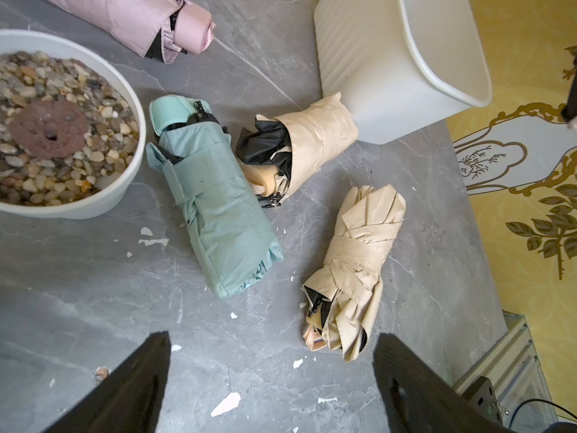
The TCP reaches the beige umbrella at x=318, y=138 after a tool-frame translation of 5.2 centimeters to the right, 3.7 centimeters up and 19.4 centimeters forward.
